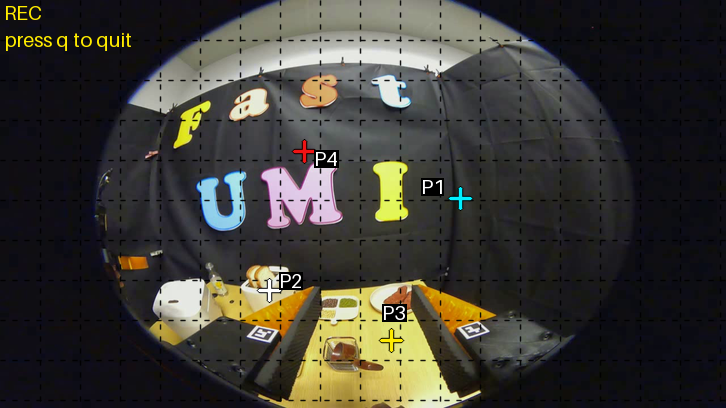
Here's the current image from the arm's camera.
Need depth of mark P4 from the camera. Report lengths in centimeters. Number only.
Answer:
75.9
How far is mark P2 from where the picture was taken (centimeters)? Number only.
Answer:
48.6
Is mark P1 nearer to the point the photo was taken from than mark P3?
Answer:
no
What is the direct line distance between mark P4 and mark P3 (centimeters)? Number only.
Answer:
88.5
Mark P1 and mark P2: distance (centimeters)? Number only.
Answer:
96.1
